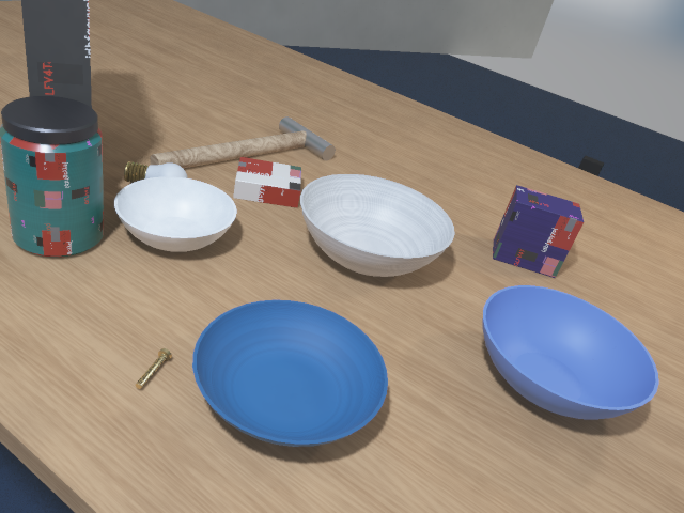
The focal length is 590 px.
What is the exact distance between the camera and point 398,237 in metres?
0.749

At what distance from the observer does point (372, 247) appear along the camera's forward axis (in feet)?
2.390

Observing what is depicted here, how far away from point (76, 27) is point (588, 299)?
2.146 feet

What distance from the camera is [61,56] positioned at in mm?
570

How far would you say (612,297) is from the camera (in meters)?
0.759

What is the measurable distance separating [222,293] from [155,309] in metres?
0.070

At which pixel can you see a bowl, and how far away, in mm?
(374, 223), 761 mm

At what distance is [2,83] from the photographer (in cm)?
90.1

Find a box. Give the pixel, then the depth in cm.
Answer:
(537,231), 74.0 cm

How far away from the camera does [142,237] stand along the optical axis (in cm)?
60.3

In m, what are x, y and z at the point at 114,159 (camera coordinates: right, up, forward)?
(-0.303, 0.129, 0.781)

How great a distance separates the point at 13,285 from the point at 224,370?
22.3cm

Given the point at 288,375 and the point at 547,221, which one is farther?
the point at 547,221

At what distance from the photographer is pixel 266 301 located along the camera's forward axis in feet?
1.798

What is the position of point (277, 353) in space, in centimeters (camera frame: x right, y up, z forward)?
(-6.0, -8.9, 54.2)

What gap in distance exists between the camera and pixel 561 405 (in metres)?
0.507

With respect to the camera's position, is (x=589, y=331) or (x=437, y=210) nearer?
(x=589, y=331)

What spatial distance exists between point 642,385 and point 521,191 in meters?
0.290

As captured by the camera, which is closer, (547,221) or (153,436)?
(153,436)
